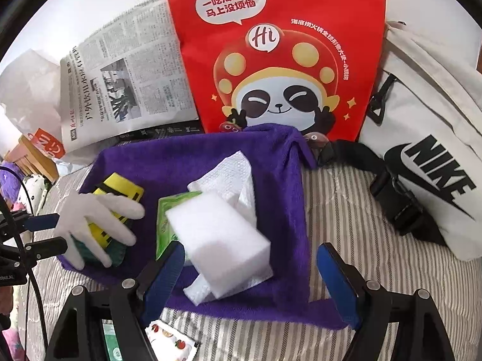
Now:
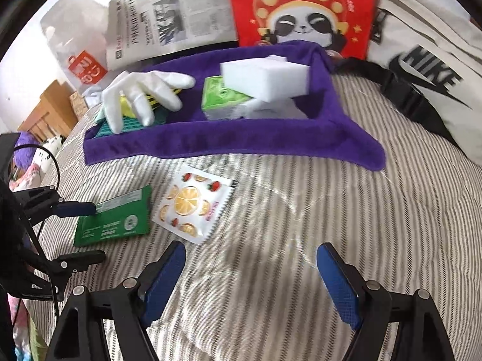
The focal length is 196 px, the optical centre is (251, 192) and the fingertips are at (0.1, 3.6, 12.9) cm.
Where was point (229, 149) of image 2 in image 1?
[189, 308]
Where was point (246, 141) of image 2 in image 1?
[203, 304]
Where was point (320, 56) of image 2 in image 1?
[298, 150]
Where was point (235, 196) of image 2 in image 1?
[199, 355]
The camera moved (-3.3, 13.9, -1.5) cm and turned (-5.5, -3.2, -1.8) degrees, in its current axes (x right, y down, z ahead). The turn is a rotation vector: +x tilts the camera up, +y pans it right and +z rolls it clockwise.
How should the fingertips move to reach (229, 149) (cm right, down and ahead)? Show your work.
In image 1: (189, 308)
Lens distortion: too large to triangulate
Depth ≈ 18.5 cm
Right of the camera = (x - centre x) × depth / focal length = (229 - 251) × 18.5 / 196 = -2.1 cm
Down from the camera = (y - centre y) × depth / focal length = (149 - 192) × 18.5 / 196 = -4.1 cm
Offset = (right, down, depth) - fingertips = (-2.1, -4.1, 18.5) - (0.1, 3.6, 12.9) = (-2.2, -7.7, 5.6) cm
Would the fingertips close on that exact spot? no
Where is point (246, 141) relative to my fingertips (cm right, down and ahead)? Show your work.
In image 1: (203, 304)
Lens distortion: too large to triangulate
Depth ≈ 17.4 cm
Right of the camera = (x - centre x) × depth / focal length = (246 - 251) × 17.4 / 196 = -0.4 cm
Down from the camera = (y - centre y) × depth / focal length = (141 - 192) × 17.4 / 196 = -4.5 cm
Offset = (right, down, depth) - fingertips = (-0.4, -4.5, 17.4) - (0.1, 3.6, 12.9) = (-0.5, -8.1, 4.5) cm
Would the fingertips close on that exact spot? no
